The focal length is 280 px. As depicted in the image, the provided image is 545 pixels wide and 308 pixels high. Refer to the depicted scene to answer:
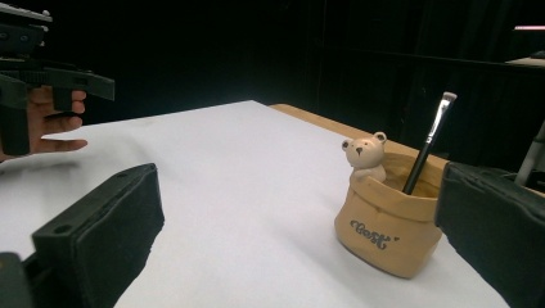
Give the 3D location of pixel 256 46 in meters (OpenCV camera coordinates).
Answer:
(-0.073, -0.502, 1.306)

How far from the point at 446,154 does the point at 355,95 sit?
874mm

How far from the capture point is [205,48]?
1.08m

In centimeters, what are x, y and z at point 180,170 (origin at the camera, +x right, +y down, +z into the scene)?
(-12.3, 2.2, 37.5)

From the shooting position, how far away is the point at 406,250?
0.21 m

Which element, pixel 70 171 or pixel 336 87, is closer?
pixel 70 171

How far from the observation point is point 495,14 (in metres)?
1.44

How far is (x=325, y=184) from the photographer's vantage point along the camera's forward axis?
35.1 cm

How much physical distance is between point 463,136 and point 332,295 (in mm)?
1974

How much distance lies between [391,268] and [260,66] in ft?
4.15

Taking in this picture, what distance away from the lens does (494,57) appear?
4.913ft

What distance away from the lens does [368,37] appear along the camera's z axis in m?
1.46

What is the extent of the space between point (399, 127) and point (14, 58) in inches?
60.45

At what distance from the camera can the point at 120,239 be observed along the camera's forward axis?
0.218ft

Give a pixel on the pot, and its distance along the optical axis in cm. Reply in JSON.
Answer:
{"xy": [387, 226], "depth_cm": 20.5}

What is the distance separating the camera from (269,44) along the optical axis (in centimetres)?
136.9

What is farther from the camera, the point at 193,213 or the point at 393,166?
the point at 193,213

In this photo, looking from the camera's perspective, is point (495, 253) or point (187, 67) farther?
point (187, 67)
